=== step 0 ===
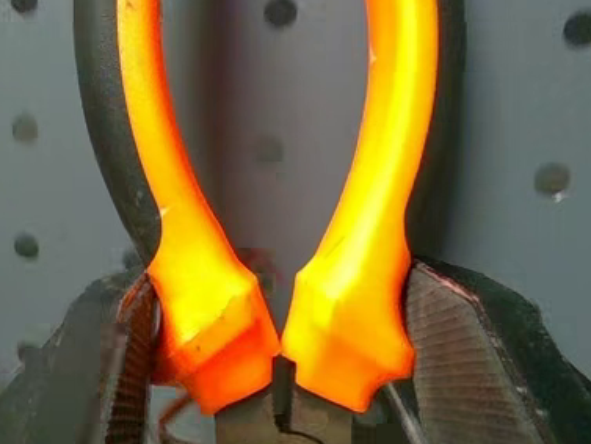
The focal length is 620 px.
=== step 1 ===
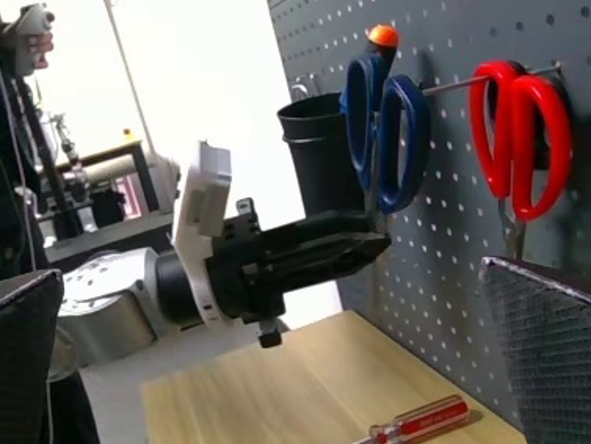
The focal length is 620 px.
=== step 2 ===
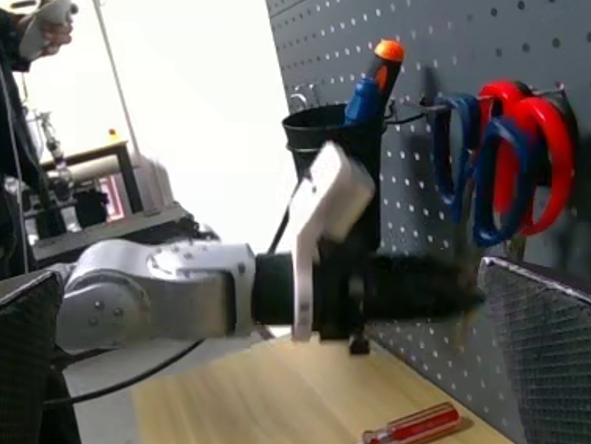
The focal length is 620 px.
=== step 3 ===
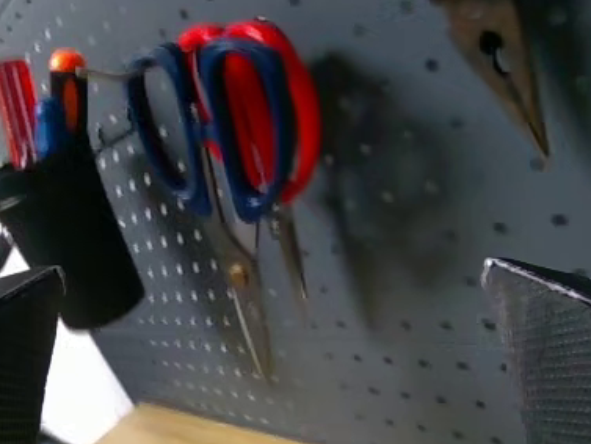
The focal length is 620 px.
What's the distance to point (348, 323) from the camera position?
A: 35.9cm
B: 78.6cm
A
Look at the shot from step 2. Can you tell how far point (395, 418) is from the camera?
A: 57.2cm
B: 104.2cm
A
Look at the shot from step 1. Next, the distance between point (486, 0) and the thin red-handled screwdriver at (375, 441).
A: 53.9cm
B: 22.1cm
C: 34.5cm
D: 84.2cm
C
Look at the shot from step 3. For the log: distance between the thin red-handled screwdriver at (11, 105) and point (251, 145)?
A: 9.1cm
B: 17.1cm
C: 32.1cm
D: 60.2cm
B
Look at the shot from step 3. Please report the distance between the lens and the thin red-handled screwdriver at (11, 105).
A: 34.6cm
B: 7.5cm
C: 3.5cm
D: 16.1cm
A
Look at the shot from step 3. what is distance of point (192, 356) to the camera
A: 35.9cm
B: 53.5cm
B
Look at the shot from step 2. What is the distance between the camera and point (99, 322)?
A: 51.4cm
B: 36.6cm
B
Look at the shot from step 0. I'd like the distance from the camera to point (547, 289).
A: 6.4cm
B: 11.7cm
B
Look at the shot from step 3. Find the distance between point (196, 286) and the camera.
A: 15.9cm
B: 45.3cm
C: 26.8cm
B
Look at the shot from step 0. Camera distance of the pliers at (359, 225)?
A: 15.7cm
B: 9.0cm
B
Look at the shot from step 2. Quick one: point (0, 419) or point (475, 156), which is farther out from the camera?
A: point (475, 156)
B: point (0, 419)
A
